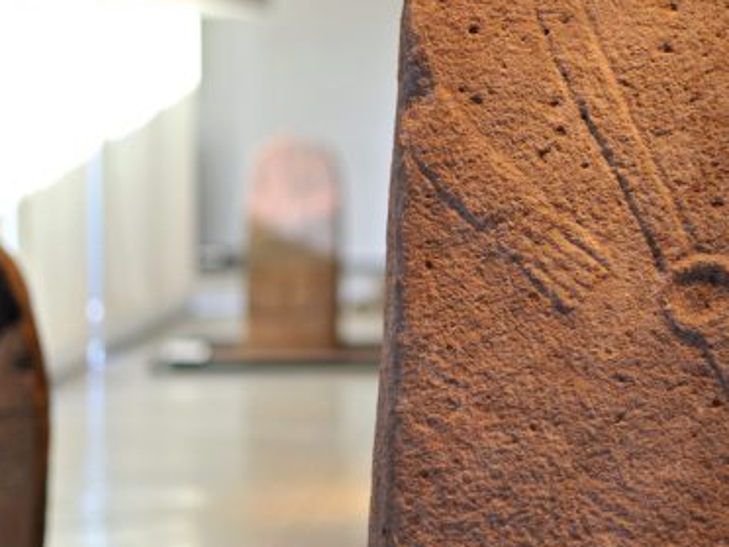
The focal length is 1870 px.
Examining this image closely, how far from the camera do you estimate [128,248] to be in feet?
42.0

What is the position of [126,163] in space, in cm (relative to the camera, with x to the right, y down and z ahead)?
(-161, -75, 1280)

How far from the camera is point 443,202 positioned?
300 centimetres

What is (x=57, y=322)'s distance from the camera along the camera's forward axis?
1110 cm

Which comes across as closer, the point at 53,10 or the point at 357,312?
the point at 53,10

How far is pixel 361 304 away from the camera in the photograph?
1425cm

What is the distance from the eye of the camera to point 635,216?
2976 millimetres

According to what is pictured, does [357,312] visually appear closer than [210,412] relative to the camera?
No

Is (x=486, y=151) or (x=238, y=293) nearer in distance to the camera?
(x=486, y=151)

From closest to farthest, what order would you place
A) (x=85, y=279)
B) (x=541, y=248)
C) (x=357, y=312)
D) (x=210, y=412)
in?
(x=541, y=248) → (x=210, y=412) → (x=85, y=279) → (x=357, y=312)

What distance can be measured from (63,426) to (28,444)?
160 inches

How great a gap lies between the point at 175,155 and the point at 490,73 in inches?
441

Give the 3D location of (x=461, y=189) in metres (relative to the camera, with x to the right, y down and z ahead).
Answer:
(0.16, -0.14, 2.99)

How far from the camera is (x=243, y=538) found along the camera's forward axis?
7212 millimetres

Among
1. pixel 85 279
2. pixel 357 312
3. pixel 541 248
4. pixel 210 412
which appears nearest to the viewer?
pixel 541 248

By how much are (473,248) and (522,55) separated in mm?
321

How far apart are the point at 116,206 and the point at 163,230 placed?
118cm

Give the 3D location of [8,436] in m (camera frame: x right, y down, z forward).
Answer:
(-1.04, 0.48, 5.57)

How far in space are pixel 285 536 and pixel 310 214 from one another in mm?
4440

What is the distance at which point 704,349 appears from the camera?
2967mm

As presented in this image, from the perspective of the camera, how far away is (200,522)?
749cm

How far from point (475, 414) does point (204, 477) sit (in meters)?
5.44

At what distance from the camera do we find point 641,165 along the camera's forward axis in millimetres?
2978
